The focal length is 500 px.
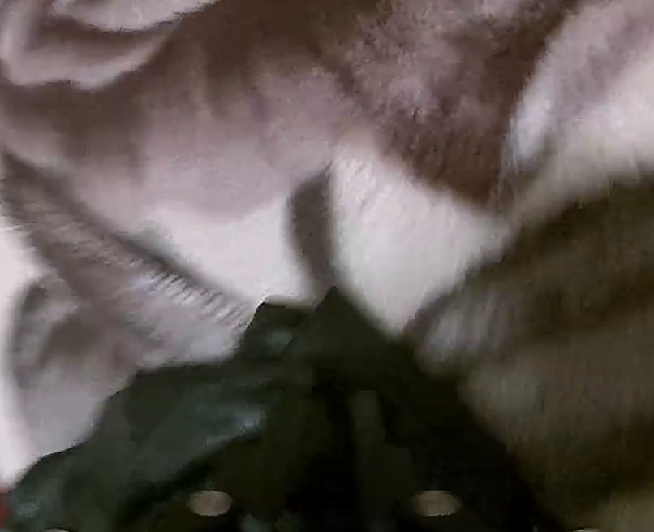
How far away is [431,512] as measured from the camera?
0.272ft

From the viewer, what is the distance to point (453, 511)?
0.08m

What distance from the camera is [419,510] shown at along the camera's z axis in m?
0.08

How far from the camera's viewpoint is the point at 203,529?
7.7 centimetres

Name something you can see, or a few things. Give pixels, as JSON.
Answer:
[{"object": "jacket", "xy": [161, 424]}]
